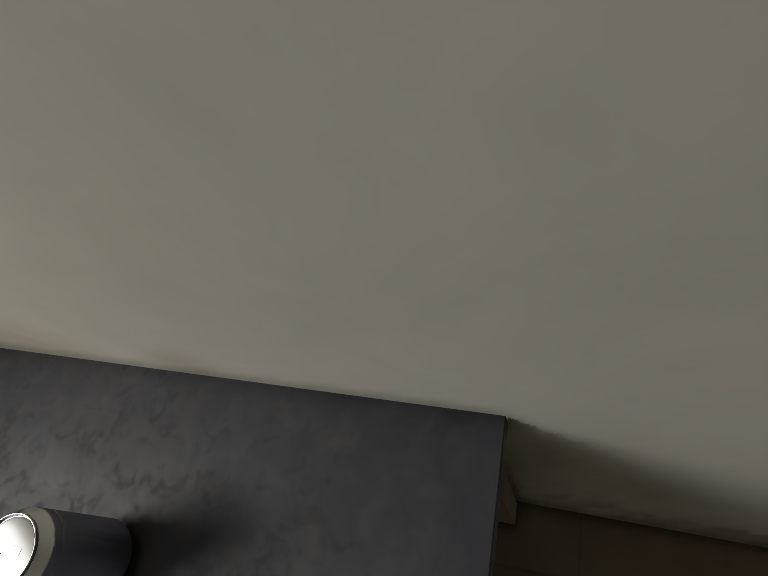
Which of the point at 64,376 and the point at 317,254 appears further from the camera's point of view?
the point at 64,376

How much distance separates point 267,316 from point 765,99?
0.396 m

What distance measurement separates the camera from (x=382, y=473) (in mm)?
622

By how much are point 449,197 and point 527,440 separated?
1.735ft

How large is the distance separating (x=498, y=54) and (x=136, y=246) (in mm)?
321

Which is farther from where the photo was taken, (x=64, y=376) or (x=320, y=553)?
(x=64, y=376)

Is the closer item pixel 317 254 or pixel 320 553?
pixel 317 254

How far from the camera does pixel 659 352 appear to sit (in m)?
0.377

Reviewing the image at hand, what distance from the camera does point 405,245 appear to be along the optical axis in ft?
1.044

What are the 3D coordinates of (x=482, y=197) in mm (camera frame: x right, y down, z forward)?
(50, -46, 262)

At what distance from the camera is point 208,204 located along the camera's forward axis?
0.323 meters

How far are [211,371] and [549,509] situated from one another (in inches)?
37.12

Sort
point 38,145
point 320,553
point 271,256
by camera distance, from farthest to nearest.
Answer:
point 320,553 → point 271,256 → point 38,145

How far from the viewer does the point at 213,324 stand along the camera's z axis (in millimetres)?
536

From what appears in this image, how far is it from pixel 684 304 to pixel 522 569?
3.706 ft

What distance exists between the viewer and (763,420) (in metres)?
0.455

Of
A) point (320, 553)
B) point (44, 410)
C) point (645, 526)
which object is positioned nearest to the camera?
point (320, 553)

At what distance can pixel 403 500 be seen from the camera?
0.601 meters

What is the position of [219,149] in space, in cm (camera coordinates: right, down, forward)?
(-8.6, -7.2, 27.1)

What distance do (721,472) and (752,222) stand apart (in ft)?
1.772

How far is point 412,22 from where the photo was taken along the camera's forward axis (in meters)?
0.183

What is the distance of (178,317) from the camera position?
539mm

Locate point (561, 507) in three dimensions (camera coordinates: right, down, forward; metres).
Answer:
(0.421, 0.520, 1.230)
